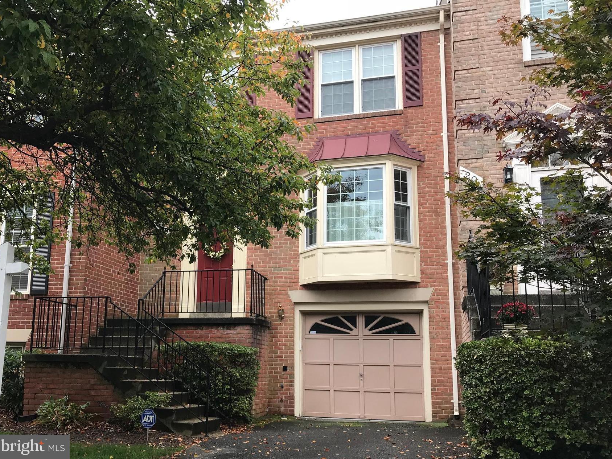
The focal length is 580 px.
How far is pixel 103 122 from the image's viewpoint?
706 centimetres

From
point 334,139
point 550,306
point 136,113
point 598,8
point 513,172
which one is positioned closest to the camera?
point 598,8

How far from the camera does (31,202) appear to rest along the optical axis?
9.30 meters

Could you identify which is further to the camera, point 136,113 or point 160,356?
point 160,356

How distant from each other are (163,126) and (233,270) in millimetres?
6476

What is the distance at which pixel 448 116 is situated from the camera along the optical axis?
12.6 metres

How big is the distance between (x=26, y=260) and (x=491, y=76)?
31.0 feet

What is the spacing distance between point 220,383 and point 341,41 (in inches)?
322

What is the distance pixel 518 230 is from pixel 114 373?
6.98 m

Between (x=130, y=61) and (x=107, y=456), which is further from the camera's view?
(x=107, y=456)

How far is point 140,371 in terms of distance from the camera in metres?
9.82

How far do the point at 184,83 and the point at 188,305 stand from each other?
23.3 ft

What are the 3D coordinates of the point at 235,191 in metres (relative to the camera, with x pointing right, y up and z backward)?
(-1.00, 0.54, -8.23)

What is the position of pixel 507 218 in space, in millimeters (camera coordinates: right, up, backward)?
(2136, 115, -6102)

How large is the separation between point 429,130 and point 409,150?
0.64 m

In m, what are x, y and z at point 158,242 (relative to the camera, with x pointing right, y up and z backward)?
(-2.23, -0.20, -8.71)

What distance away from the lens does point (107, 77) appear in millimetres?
6269

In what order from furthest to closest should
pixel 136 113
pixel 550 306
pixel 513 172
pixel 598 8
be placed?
pixel 513 172
pixel 550 306
pixel 136 113
pixel 598 8

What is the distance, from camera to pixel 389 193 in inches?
475

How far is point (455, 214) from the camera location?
39.4ft

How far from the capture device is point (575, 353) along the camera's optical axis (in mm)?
6339

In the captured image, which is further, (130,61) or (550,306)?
(550,306)

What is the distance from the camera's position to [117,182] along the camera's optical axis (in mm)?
8880
